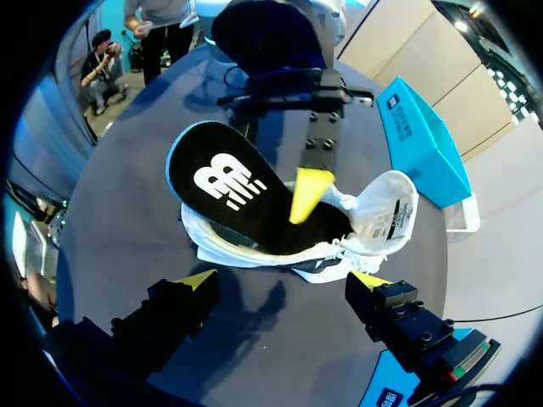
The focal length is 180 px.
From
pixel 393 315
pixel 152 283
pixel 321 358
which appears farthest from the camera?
pixel 321 358

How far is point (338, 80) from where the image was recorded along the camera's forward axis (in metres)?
0.102

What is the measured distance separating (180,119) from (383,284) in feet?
1.176

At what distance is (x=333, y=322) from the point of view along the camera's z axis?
0.228 meters

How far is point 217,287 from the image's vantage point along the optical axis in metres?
0.101

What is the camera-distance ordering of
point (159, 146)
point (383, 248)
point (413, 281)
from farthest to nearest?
point (413, 281) → point (159, 146) → point (383, 248)

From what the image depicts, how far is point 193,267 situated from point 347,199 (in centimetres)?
19.8

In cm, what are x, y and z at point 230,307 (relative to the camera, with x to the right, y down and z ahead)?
(-6.8, 12.6, 19.6)

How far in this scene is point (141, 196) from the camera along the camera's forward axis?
198 millimetres

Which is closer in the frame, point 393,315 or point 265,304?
point 393,315

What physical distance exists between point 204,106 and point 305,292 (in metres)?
0.364

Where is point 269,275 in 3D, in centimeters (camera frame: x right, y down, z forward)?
(-1.9, 8.9, 22.5)

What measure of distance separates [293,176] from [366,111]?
37.3cm

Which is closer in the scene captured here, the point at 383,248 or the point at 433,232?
the point at 383,248

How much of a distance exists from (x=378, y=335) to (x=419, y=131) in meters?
0.439

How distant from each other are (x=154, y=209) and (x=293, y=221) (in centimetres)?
20.1

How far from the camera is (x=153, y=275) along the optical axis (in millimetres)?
175

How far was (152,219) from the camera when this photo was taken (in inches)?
7.71

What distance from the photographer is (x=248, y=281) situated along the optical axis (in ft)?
0.703

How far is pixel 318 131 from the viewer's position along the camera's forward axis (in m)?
0.117

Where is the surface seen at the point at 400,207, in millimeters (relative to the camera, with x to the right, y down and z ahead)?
(91, -1, 120)

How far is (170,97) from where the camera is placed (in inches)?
10.17

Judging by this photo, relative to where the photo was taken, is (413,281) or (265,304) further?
(413,281)
